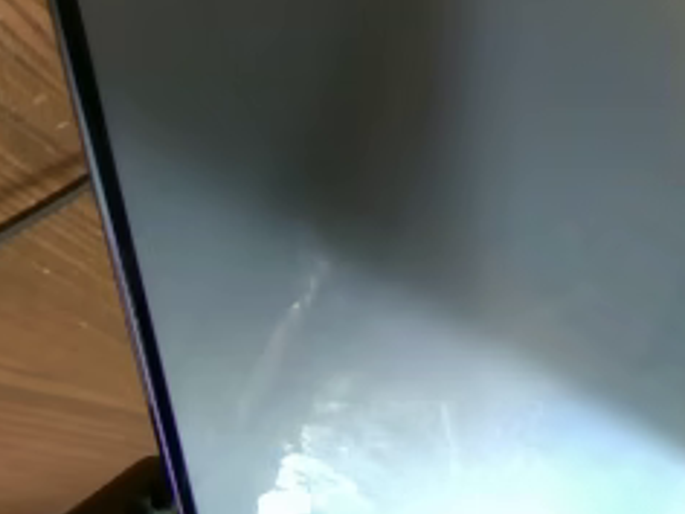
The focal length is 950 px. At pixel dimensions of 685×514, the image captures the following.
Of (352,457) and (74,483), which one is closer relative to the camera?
(352,457)

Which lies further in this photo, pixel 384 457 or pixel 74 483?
pixel 74 483

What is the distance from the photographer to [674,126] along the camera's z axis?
0.210ft

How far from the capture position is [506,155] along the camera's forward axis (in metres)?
0.068

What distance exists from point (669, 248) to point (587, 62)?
1.6 centimetres

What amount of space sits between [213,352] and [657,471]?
0.039m

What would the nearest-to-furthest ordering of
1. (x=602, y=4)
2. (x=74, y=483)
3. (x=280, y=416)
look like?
(x=602, y=4)
(x=280, y=416)
(x=74, y=483)

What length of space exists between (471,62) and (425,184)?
0.010m

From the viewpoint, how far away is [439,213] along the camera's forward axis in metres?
0.071

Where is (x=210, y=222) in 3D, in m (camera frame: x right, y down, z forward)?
(-0.010, -0.003, 0.075)

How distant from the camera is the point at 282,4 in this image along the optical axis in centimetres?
6.5

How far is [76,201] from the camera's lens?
31.4 centimetres

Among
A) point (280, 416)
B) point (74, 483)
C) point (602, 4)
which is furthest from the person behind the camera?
point (74, 483)

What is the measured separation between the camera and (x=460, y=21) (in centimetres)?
6.3

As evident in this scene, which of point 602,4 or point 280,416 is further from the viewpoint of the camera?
point 280,416

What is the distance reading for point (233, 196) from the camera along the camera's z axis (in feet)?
0.240

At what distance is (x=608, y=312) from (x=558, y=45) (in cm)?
2.3

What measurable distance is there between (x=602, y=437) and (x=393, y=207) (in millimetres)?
28

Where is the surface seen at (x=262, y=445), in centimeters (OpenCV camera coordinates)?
(-0.6, 1.6, 8.6)

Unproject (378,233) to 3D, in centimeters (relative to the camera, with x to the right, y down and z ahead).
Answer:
(0.3, -0.2, 7.3)

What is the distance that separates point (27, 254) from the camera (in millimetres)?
332

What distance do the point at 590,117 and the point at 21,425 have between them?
1.368 feet

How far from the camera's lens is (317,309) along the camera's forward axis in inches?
3.06
